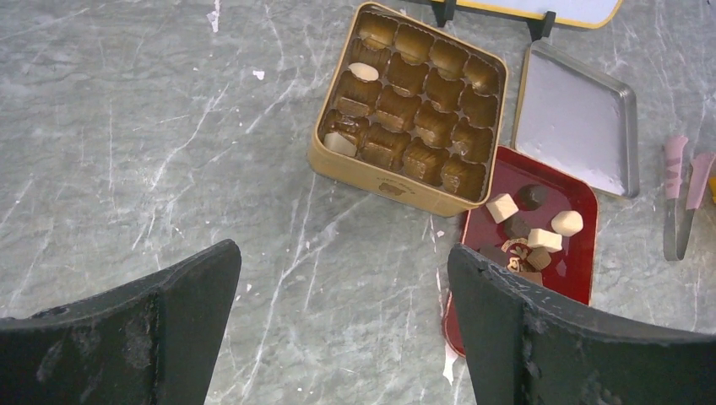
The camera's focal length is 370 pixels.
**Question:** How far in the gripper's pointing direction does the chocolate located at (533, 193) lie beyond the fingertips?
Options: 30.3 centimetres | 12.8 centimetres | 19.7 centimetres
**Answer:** 19.7 centimetres

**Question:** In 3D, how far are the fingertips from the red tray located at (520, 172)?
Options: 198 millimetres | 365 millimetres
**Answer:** 365 millimetres

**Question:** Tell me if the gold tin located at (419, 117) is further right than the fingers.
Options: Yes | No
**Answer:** Yes

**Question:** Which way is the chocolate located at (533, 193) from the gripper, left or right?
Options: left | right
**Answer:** right

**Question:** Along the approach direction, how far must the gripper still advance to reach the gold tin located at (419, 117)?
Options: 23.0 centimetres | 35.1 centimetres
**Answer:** 23.0 centimetres

